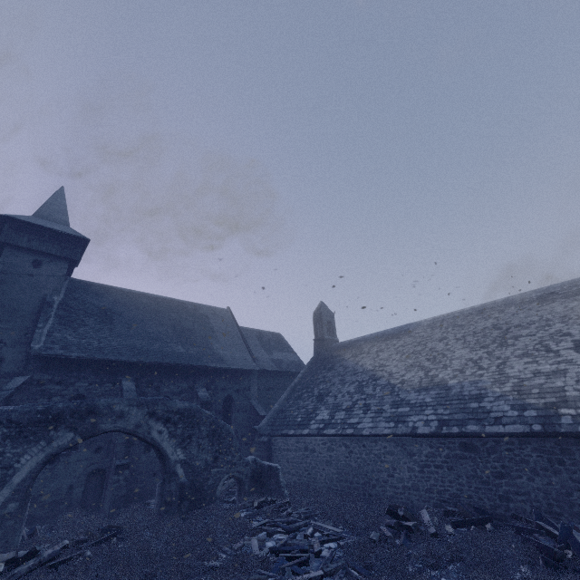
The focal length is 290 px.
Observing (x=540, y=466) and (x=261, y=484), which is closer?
(x=540, y=466)

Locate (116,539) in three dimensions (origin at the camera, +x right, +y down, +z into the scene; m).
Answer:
(-5.91, 8.51, 9.88)

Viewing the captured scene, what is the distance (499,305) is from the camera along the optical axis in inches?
629

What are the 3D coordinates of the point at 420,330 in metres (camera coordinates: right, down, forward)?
(8.33, 2.56, 18.44)

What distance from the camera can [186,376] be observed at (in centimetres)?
1859

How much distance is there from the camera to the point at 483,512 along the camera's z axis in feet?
31.6

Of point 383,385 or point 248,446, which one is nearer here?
point 383,385

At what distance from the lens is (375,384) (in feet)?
52.6

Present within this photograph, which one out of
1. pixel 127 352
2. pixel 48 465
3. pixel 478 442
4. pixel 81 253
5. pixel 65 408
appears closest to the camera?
pixel 478 442

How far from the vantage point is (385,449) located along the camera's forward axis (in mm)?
12625

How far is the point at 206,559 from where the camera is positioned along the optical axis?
803 cm

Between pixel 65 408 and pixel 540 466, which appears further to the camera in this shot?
pixel 65 408

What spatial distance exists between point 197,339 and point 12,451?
39.2ft

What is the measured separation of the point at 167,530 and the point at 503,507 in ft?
36.5

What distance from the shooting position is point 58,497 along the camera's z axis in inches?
512

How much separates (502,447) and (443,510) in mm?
2940

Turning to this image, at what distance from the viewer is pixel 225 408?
20.0 m

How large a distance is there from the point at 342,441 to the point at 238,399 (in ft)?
28.7

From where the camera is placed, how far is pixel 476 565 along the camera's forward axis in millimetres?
6656

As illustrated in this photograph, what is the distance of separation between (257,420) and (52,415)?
12.0m

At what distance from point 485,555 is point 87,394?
17.1m

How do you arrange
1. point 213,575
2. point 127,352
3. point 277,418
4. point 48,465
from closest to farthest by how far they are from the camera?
point 213,575, point 48,465, point 127,352, point 277,418

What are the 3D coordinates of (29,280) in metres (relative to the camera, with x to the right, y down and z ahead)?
(-15.23, -0.56, 16.95)
